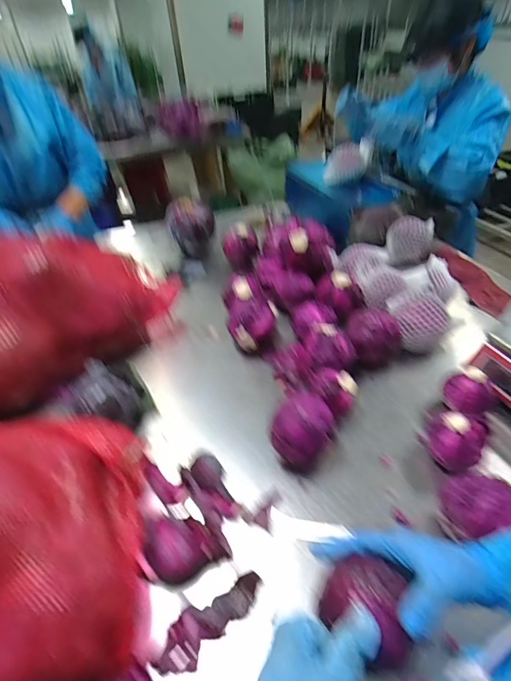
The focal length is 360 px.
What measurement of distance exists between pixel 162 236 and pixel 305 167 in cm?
57.8

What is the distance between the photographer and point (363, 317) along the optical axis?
746 millimetres

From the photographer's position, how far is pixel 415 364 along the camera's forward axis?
79.0 cm

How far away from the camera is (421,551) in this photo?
0.35 m

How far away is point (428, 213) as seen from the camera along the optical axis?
48.47 inches

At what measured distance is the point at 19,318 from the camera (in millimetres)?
681

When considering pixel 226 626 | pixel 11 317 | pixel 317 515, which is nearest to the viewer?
pixel 226 626

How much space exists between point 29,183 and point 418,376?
1295 mm

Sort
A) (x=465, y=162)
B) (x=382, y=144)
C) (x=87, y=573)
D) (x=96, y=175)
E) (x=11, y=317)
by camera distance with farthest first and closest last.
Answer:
1. (x=96, y=175)
2. (x=382, y=144)
3. (x=465, y=162)
4. (x=11, y=317)
5. (x=87, y=573)

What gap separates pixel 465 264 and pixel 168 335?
2.916 ft

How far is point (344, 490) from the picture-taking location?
1.935 feet

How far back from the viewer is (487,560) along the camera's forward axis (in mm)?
333

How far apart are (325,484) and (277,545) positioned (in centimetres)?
12.4

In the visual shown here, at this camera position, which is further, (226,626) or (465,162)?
(465,162)

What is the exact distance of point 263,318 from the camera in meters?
0.80

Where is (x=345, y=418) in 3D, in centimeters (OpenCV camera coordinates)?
(17.1, 14.7, 67.3)

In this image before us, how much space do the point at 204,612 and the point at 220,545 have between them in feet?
0.26

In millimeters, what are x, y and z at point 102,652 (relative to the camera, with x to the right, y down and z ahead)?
(-162, 330, 376)

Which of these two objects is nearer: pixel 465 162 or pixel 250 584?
pixel 250 584

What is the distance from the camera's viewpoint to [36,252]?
0.72 meters

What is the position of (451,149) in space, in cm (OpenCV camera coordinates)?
(55.6, -54.3, 100.9)

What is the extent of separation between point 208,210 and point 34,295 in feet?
2.11

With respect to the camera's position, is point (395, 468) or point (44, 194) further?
point (44, 194)
